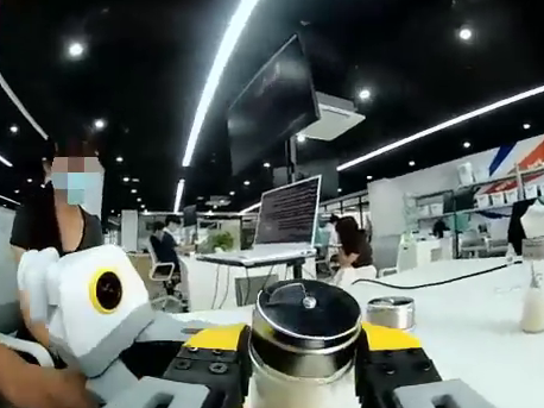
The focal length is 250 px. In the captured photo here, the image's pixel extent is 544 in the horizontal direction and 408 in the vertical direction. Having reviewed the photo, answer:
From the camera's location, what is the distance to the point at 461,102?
300.9 centimetres

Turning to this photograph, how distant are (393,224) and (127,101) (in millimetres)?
5744

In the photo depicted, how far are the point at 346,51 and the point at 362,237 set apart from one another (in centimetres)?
211.9

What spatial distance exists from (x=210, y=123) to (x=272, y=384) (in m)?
4.333

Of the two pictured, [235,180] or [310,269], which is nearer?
[310,269]

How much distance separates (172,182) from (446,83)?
6239 mm

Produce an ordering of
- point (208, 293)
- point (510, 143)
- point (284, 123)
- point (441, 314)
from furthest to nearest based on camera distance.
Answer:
point (510, 143) > point (208, 293) > point (284, 123) > point (441, 314)

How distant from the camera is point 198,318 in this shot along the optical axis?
1.498 feet

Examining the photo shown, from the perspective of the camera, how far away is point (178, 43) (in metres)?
2.224

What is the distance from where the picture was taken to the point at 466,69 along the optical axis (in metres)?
2.244

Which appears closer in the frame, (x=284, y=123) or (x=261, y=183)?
(x=284, y=123)

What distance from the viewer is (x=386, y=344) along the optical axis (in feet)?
0.246

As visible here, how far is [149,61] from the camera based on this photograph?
7.898ft

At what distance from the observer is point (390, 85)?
2.967 metres

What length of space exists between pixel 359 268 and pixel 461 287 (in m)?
1.713

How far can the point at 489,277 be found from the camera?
462mm

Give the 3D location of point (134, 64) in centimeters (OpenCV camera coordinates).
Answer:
(-173.9, -169.7, 240.5)

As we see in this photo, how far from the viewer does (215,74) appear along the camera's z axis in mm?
2204

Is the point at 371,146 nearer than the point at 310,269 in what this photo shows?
No

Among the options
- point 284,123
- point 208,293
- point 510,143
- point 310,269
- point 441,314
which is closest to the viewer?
point 441,314

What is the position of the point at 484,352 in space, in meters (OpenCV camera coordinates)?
(0.227, 0.164, 0.163)

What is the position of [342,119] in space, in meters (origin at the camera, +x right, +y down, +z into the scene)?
(0.931, -1.153, 3.167)

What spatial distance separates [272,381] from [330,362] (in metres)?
0.026
